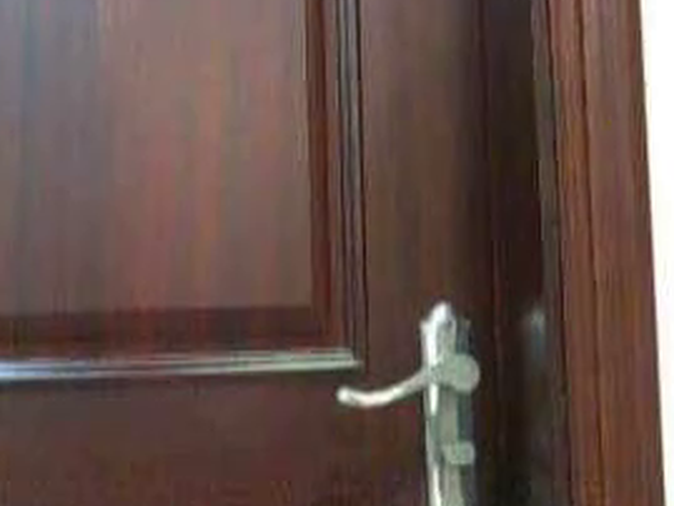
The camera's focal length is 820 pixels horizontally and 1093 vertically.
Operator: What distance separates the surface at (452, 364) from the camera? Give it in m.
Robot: 0.658m.
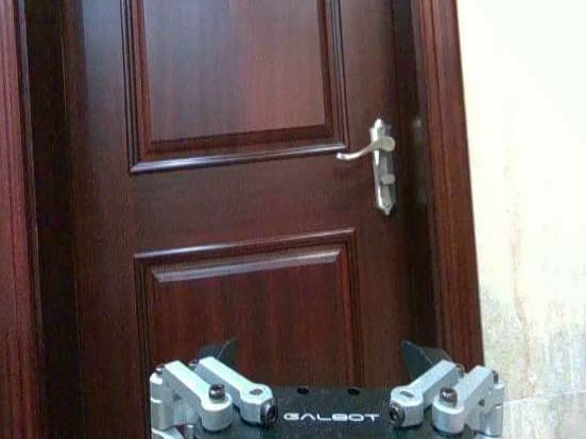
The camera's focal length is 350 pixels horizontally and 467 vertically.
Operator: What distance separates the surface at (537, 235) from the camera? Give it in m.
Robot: 0.567m.
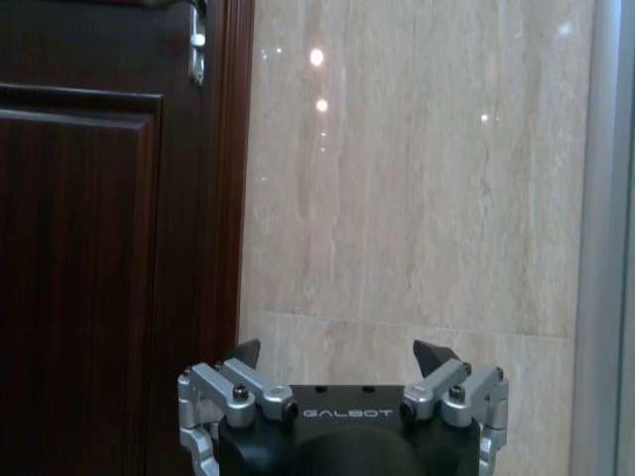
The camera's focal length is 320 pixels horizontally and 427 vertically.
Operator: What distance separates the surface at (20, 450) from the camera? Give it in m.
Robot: 0.550m.
